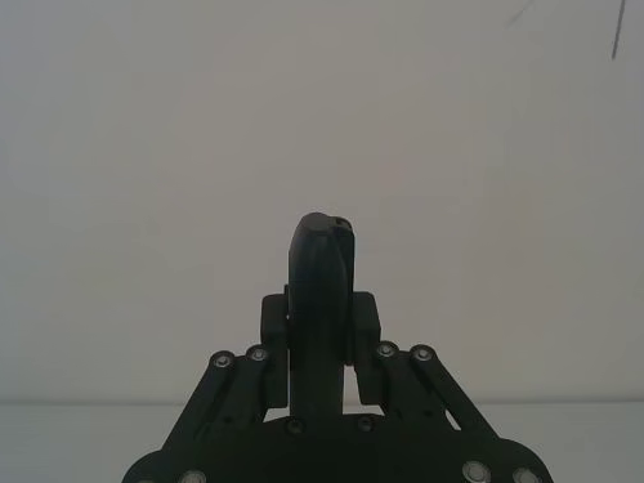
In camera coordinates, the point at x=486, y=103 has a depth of 16 inches.
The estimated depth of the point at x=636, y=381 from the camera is 19 inches.
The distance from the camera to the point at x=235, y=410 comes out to 5 inches.
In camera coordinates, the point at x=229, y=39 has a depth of 17 inches.
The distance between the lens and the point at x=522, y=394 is 20 inches.
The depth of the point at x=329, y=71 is 17 inches.
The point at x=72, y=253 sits 21 inches from the camera.
